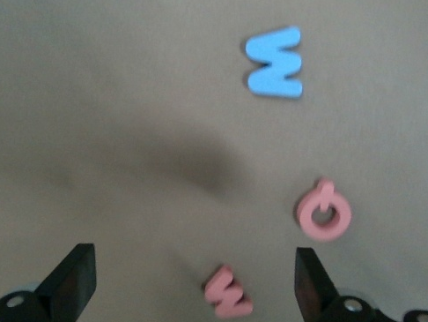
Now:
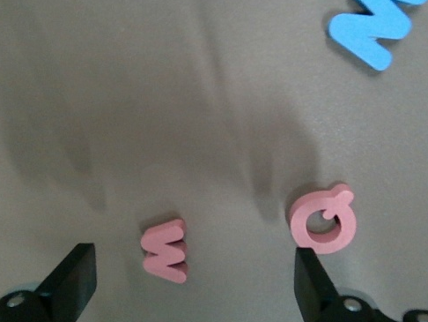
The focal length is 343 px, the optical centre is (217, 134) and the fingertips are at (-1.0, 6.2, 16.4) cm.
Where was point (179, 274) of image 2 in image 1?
[245, 307]
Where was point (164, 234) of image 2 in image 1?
[219, 282]
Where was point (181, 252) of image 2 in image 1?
[238, 290]
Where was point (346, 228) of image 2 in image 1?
[342, 210]
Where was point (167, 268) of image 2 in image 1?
[234, 307]
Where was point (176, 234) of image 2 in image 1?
[228, 278]
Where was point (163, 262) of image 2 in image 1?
[229, 304]
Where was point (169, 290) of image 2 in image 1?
out of view
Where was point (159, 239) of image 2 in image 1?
[218, 288]
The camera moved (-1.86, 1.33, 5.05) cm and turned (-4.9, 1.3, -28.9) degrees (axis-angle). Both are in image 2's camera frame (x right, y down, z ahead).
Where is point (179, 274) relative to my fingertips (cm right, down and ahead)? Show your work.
Same point in image 1: (245, 307)
Lens distortion: small
Without the rotation = (245, 307) rotated by (4.9, -1.3, 28.9) degrees = (160, 263)
Shift in x = 160 - 179 = -19 px
Pixels from centre = 160 - 217 = -57 px
Depth = (focal length × move right - pixels from centre × move ahead) / shift = (343 × (-1.86) - (-57) × 5.05) / (-19) = (-637.98 - (-287.85)) / (-19) = -350.13 / (-19) = 18.4 cm
Right of the camera = (x - centre x) × depth / focal length = (179 - 217) × 18.4 / 343 = -2.0 cm
Down from the camera = (y - centre y) × depth / focal length = (274 - 134) × 18.4 / 343 = 7.5 cm
Offset = (right, down, depth) - fingertips = (-2.0, 7.5, 18.4) - (-1.0, 6.2, 16.4) = (-1.0, 1.3, 2.0) cm
Between the fingers? no
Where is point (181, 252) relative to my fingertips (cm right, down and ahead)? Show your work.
Same point in image 1: (238, 290)
Lens distortion: small
Without the rotation = (238, 290) rotated by (4.9, -1.3, 28.9) degrees = (162, 246)
Shift in x = 162 - 181 = -19 px
Pixels from centre = 162 - 217 = -55 px
Depth = (focal length × move right - pixels from centre × move ahead) / shift = (343 × (-1.86) - (-55) × 5.05) / (-19) = (-637.98 - (-277.75)) / (-19) = -360.23 / (-19) = 19.0 cm
Right of the camera = (x - centre x) × depth / focal length = (181 - 217) × 19.0 / 343 = -2.0 cm
Down from the camera = (y - centre y) × depth / focal length = (252 - 134) × 19.0 / 343 = 6.5 cm
Offset = (right, down, depth) - fingertips = (-2.0, 6.5, 19.0) - (-1.0, 6.2, 16.4) = (-1.0, 0.3, 2.6) cm
Between the fingers? no
